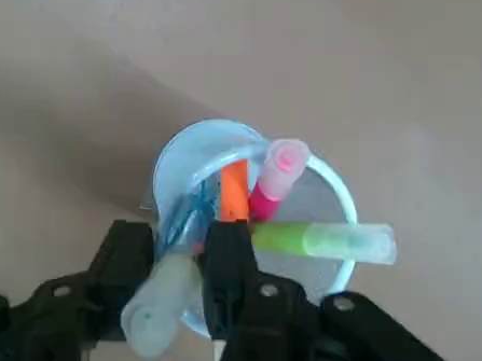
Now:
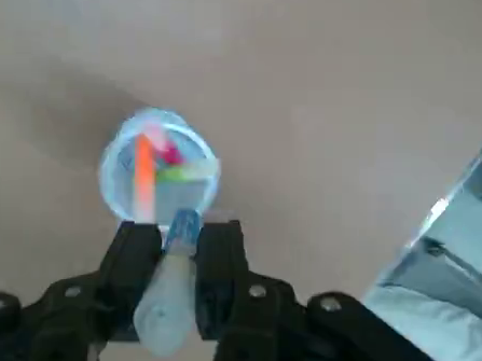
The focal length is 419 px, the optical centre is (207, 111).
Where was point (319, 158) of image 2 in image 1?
[448, 198]
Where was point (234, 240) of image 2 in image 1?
on the gripper
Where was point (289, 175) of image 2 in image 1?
[404, 222]
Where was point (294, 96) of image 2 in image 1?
[421, 104]
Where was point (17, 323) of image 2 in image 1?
on the gripper
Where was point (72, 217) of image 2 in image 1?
hidden
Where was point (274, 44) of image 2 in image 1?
[398, 23]
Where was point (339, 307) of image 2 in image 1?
on the gripper
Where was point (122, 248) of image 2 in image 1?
on the gripper
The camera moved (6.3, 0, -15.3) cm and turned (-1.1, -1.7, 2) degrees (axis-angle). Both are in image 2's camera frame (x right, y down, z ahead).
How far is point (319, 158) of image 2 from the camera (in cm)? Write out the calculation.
In image 1: (448, 198)
Lens distortion: small
Corrected for the turn = (448, 198) rotated by (1.1, 1.7, -2) degrees = (467, 182)
Disparity in x = 467 − 319 = 148 px
Pixels from centre = 467 − 207 = 260 px
Depth = (focal length × move right − pixels from centre × move ahead) ÷ disparity = (419 × 6.3 − 260 × (-15.3)) ÷ 148 = (2639.7 − (-3978)) ÷ 148 = 6617.7 ÷ 148 = 44.7 cm
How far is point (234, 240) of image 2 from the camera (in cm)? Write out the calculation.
In image 1: it moves with the camera, so can't triangulate
Depth ≈ 13.0 cm
